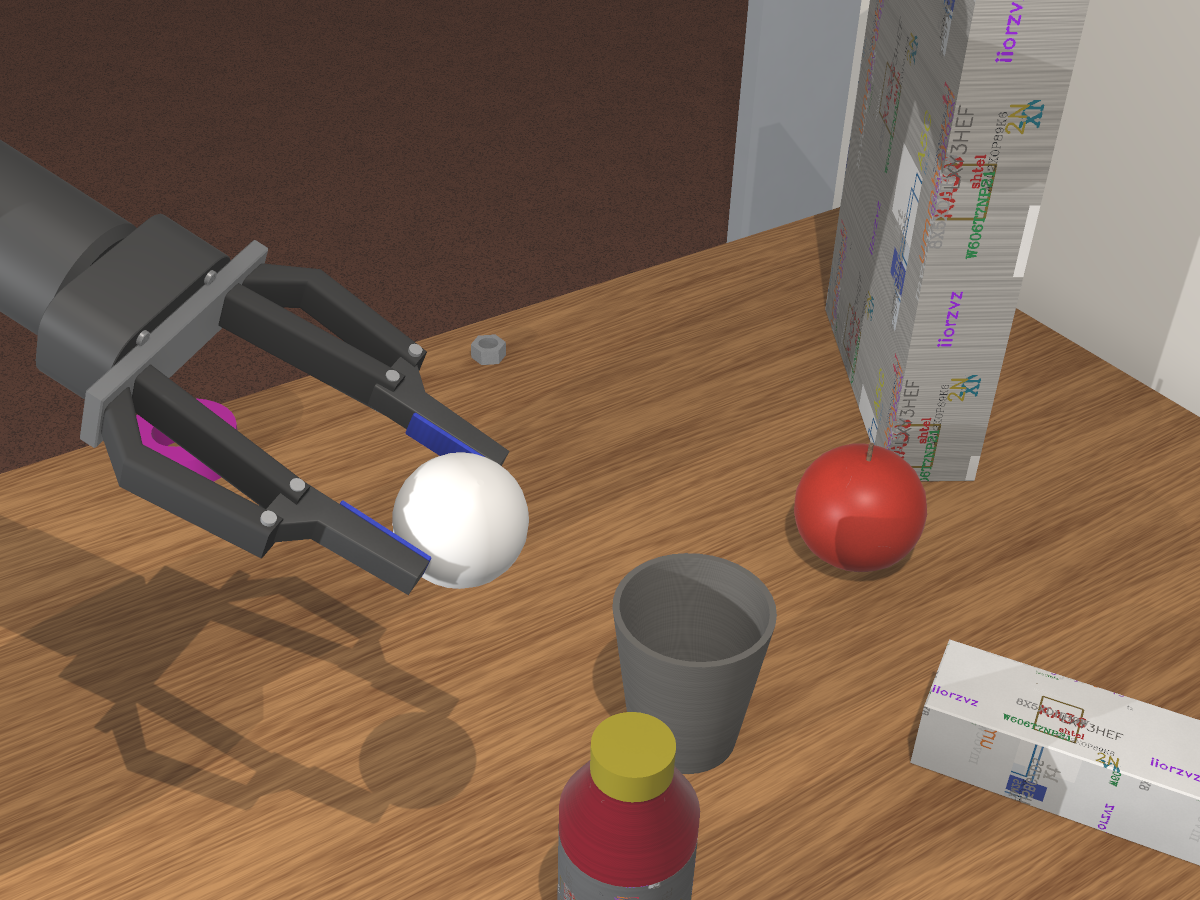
depth at the ball near (462, 518) ... 41.9 cm
camera-to-bottle near (628, 817) distance ... 48.8 cm
distance camera to the nut near (488, 349) ... 88.0 cm
more distant of the cup near (693, 628) / the spot at pixel (673, 45) ... the spot at pixel (673, 45)
farther one between the spot at pixel (437, 80) and the spot at pixel (937, 709) ... the spot at pixel (437, 80)
viewer distance to the spot at pixel (658, 846) ... 49.1 cm
measured depth of the spot at pixel (1190, 803) ... 57.6 cm
range to the spot at pixel (230, 103) ... 313.3 cm
